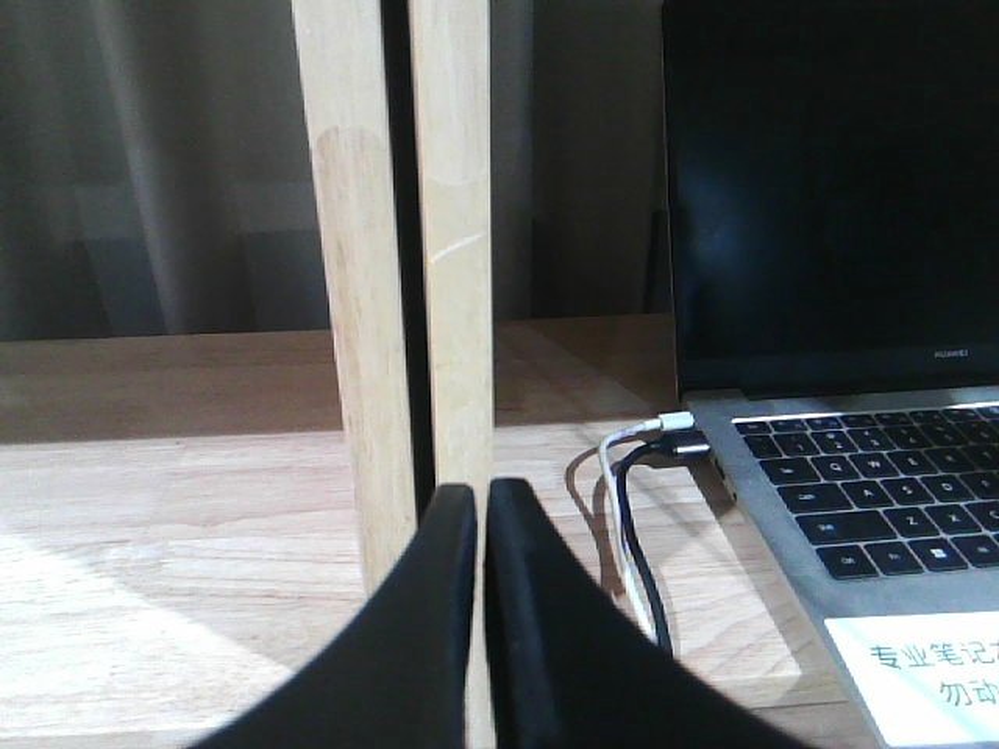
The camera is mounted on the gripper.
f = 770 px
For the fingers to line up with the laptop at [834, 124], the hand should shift 194 millimetres right.
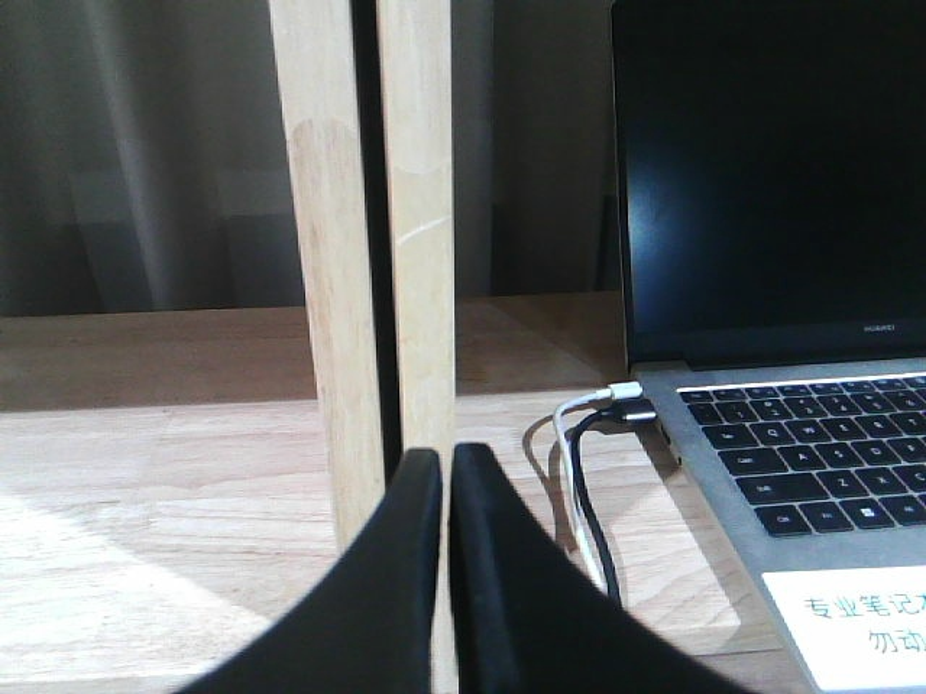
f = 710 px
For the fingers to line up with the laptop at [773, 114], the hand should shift 194 millimetres right.
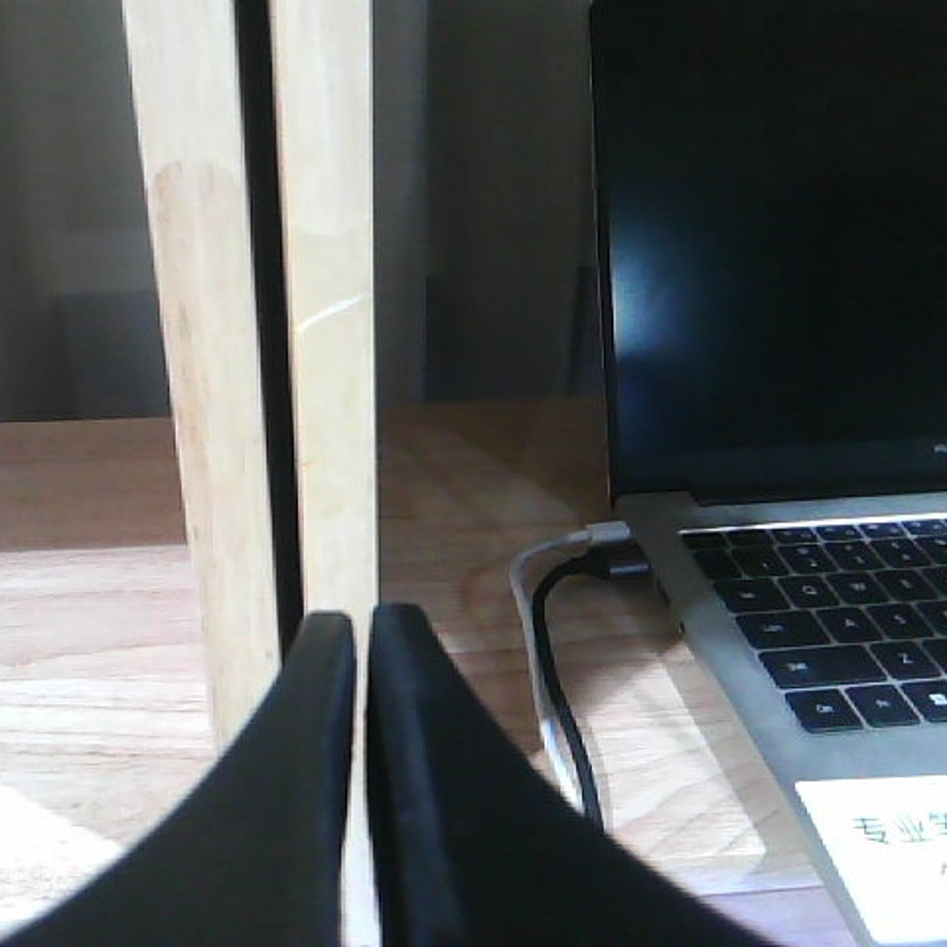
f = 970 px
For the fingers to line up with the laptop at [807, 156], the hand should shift 193 millimetres right.
